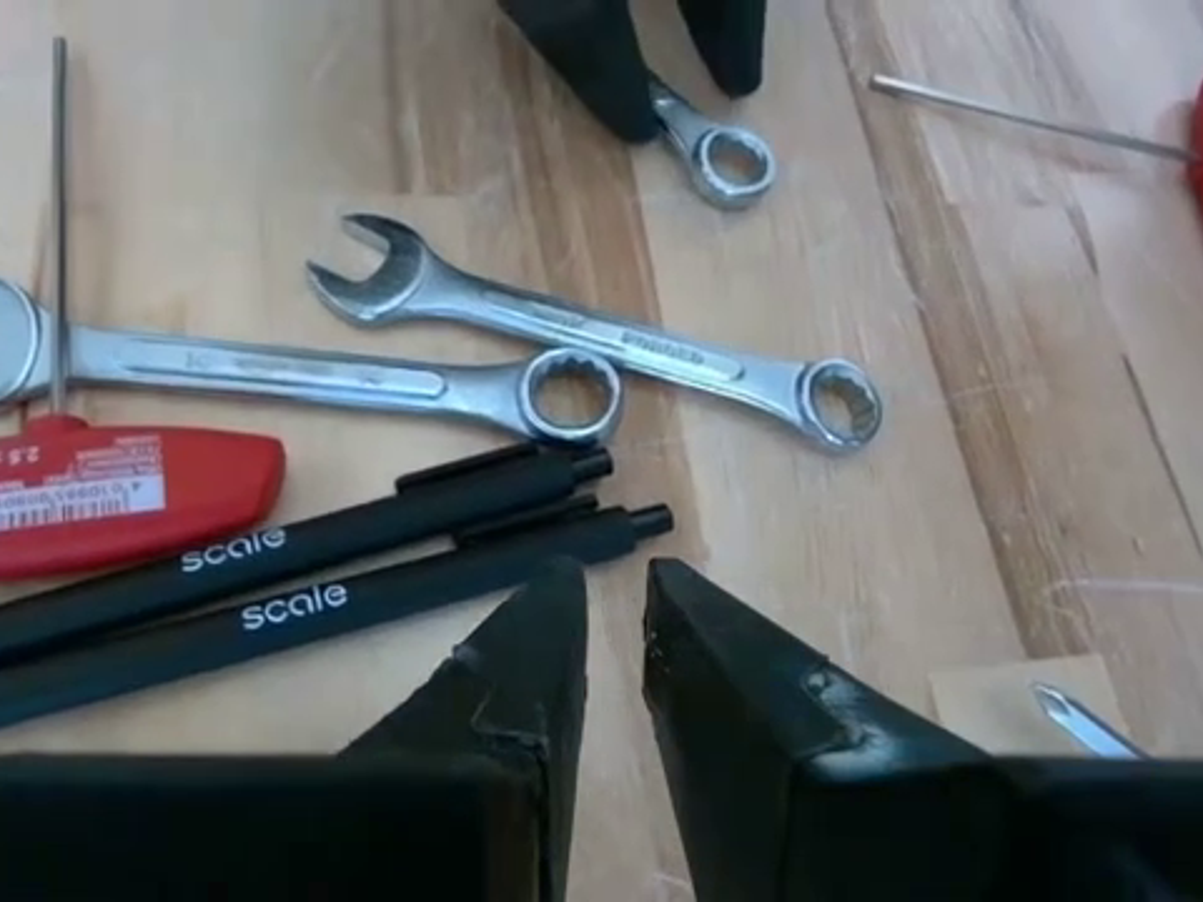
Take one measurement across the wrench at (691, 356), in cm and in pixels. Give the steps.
True span ≈ 11.5 cm
Endpoints: (374, 272), (880, 407)
Apparent span = sqrt((880 - 374)^2 + (407 - 272)^2) = 524 px
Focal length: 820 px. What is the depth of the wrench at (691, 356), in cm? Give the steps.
Depth = focal length * true span / apparent span = 820 * 11.5 / 524 = 18.0 cm
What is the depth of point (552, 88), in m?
0.207
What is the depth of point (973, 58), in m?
0.241
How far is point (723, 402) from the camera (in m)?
0.181
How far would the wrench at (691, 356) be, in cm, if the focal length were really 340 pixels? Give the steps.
Depth = focal length * true span / apparent span = 340 * 11.5 / 524 = 7.5 cm
